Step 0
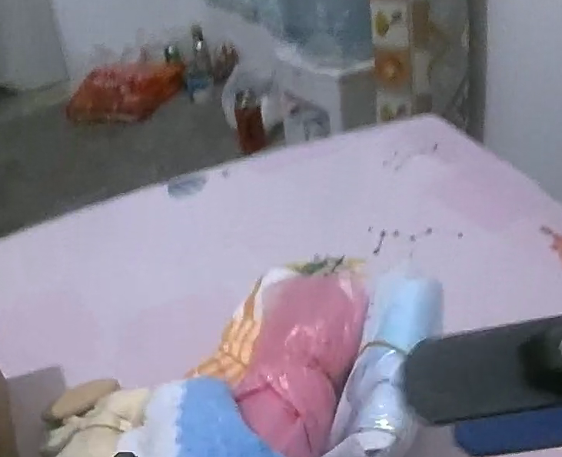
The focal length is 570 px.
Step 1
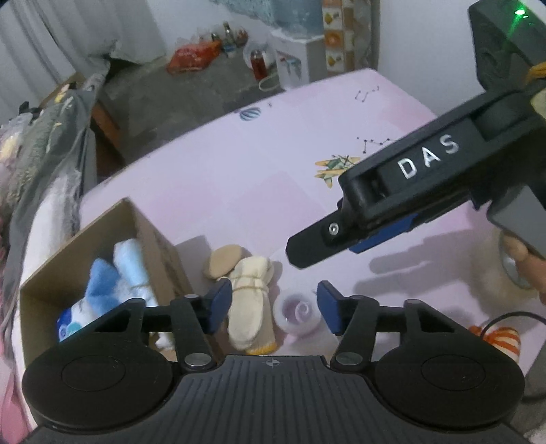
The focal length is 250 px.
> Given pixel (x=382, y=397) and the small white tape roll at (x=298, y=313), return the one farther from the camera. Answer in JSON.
{"result": "small white tape roll at (x=298, y=313)"}
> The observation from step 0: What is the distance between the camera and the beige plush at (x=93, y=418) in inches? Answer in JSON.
{"result_in": 10.9}
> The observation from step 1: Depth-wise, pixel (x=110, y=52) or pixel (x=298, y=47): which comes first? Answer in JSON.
{"result": "pixel (x=298, y=47)"}
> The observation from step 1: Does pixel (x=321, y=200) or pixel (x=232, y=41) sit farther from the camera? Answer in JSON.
{"result": "pixel (x=232, y=41)"}
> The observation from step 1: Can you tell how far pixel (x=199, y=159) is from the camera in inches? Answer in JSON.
{"result_in": 15.0}
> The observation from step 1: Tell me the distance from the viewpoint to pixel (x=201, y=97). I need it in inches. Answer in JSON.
{"result_in": 52.9}
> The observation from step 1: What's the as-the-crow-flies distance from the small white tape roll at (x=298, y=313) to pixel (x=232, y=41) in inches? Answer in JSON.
{"result_in": 83.7}
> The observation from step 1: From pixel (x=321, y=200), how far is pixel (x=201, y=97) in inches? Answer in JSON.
{"result_in": 53.7}
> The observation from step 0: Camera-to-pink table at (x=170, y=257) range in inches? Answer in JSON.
{"result_in": 18.0}
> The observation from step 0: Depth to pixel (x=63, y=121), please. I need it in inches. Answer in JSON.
{"result_in": 86.1}
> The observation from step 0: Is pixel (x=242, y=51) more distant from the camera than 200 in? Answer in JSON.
{"result": false}
